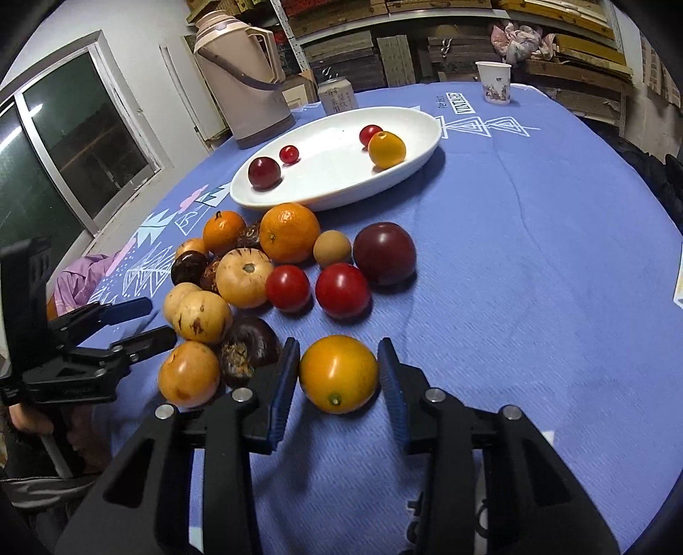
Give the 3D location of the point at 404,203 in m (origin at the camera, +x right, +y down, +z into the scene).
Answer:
(0.058, -0.067, 0.215)

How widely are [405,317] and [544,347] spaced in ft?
0.276

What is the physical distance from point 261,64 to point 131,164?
1.222 meters

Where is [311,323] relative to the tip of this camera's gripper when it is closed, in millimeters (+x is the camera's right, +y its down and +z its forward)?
(-17, -9, 36)

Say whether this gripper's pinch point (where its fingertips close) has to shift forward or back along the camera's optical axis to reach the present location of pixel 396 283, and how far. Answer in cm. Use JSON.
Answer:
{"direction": "forward", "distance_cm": 3.5}

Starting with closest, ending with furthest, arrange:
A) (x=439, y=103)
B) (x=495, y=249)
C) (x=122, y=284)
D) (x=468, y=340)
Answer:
(x=468, y=340) → (x=495, y=249) → (x=122, y=284) → (x=439, y=103)

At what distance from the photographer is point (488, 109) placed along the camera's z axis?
32.5cm

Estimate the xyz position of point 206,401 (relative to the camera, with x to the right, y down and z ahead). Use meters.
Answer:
(-0.080, 0.073, 0.134)

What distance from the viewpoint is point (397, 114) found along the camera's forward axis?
11.91 inches

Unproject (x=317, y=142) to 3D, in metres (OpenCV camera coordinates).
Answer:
(-0.030, -0.211, 0.359)

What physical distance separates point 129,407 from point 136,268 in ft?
0.839

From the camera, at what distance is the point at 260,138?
52.5 cm

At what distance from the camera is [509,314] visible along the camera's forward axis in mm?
124

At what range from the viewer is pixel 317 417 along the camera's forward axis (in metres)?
0.123

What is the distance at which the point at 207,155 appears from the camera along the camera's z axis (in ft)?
4.603

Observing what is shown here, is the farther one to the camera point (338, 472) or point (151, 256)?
point (151, 256)

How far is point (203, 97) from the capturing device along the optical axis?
122.9cm

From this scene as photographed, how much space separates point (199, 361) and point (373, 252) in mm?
121

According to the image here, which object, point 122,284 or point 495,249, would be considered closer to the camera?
point 495,249

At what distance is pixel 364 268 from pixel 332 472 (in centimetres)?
11.2

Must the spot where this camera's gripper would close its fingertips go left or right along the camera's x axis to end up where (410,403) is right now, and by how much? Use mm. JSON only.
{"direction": "right", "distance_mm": 22}

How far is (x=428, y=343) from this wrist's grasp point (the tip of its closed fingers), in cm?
4.8

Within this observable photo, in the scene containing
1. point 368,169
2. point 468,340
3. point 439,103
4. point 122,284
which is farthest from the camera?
point 439,103

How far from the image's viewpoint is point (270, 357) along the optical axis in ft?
0.454

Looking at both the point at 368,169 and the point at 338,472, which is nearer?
the point at 338,472

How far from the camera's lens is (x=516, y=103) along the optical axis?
1.076 ft

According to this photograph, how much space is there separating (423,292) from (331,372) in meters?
0.082
